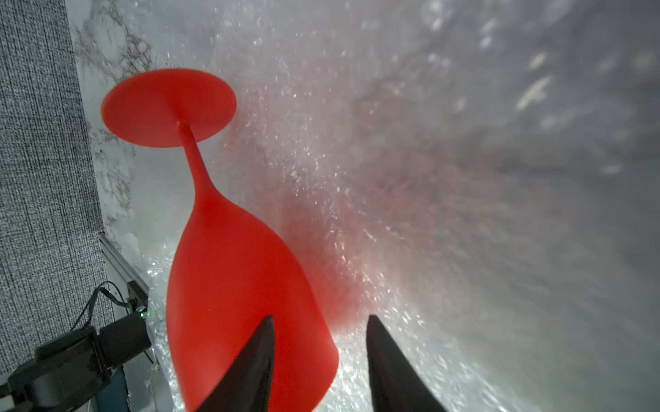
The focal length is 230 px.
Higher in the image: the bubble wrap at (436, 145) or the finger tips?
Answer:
the bubble wrap at (436, 145)
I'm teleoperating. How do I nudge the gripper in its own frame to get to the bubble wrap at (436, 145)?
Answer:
right by 2.1 inches, up by 2.4 inches, forward by 1.8 inches
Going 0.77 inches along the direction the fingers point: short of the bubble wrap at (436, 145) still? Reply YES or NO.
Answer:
YES
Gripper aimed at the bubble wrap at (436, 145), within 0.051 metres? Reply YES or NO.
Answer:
NO
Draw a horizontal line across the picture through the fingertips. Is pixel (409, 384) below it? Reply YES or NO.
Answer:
YES
